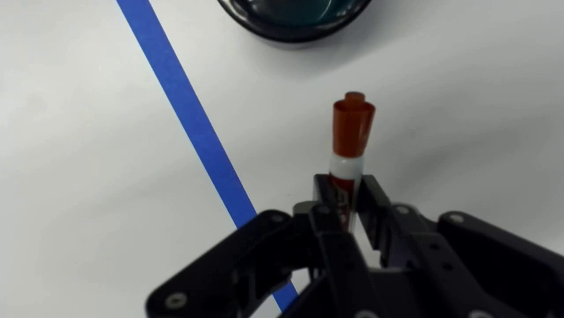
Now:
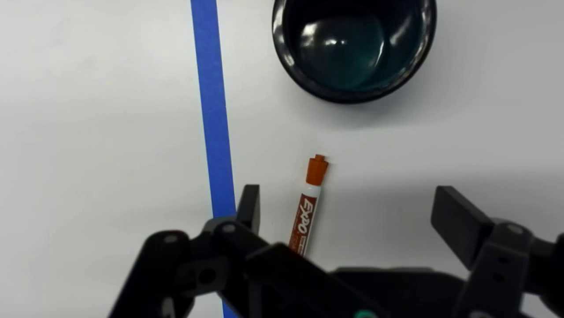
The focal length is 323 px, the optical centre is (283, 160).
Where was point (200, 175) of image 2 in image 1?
[198, 172]
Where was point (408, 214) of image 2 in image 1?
[418, 132]
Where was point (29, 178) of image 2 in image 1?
[30, 239]
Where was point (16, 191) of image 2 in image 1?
[24, 256]
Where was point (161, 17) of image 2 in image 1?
[89, 22]
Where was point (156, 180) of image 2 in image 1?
[156, 194]
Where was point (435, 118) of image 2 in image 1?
[413, 23]
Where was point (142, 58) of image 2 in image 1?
[88, 74]
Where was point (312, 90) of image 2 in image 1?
[278, 38]
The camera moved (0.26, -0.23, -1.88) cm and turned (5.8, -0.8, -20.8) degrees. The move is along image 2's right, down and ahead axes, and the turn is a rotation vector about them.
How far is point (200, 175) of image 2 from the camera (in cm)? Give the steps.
Match in image 1: (198, 172)
Lens distortion: small
Without the rotation = (198, 172) rotated by (-5.8, 0.8, 20.8) degrees = (198, 174)
Shift in x = 198 - 200 = -2 px, too small to triangulate
Estimated depth ≈ 31.6 cm
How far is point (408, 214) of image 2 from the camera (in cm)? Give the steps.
Match in image 1: (418, 132)
Lens distortion: small
Without the rotation = (418, 132) rotated by (-5.8, 0.8, 20.8) degrees = (419, 215)
Shift in x = 419 - 408 = 11 px
Pixels from centre = 419 - 283 = 136 px
Depth = (focal length · move right - pixels from centre · move ahead) / shift = (323 · 0.26 - 136 · (-1.88)) / 11 = (83.98 - (-255.68)) / 11 = 339.66 / 11 = 30.9 cm
